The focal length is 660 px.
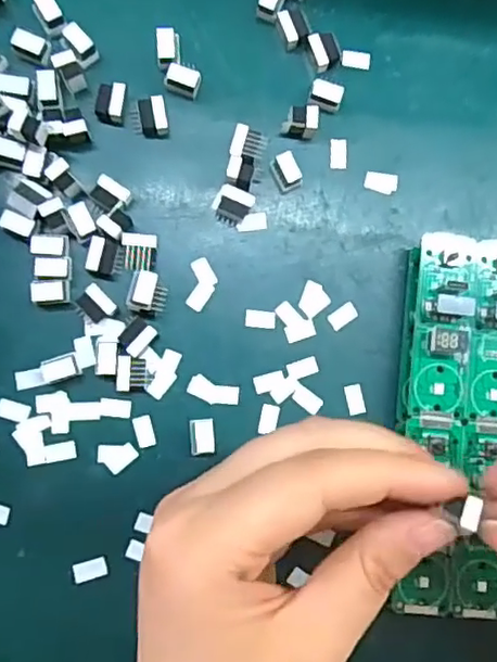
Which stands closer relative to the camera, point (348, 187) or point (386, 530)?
point (386, 530)

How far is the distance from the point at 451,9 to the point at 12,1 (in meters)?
0.178

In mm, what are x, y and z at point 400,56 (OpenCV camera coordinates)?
(63, -114, 265)

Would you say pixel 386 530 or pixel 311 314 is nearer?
pixel 386 530

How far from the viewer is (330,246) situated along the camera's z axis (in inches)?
10.22

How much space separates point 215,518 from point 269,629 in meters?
0.033

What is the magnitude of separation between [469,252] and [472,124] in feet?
0.193

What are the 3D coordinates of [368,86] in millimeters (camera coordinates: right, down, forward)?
(49, -100, 262)

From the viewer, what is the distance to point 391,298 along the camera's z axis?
0.855ft

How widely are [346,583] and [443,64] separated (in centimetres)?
20.6

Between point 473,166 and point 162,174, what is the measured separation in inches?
5.00

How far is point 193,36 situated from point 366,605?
0.216 meters

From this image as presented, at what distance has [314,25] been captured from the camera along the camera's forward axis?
0.853 feet

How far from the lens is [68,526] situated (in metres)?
0.247

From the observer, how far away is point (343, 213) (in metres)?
0.261

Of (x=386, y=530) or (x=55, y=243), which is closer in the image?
(x=386, y=530)

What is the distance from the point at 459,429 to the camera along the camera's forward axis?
0.793 ft

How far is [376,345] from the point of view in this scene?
0.259m

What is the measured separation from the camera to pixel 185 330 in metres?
0.255

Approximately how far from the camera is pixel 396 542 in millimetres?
179

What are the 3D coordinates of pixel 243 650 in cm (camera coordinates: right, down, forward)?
(-0.1, 8.1, 17.1)
